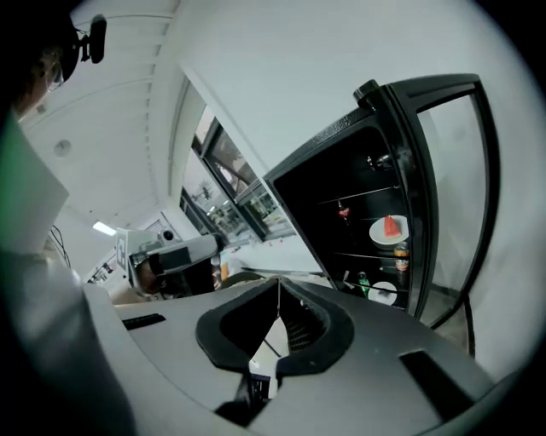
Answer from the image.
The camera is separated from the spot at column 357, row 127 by 6.3 in.
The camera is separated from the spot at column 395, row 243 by 11.9 in.
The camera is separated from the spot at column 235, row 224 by 86.4 in.
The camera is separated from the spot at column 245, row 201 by 61.5 in.
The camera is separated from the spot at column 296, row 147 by 25.1 in.
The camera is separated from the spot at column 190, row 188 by 86.6 in.
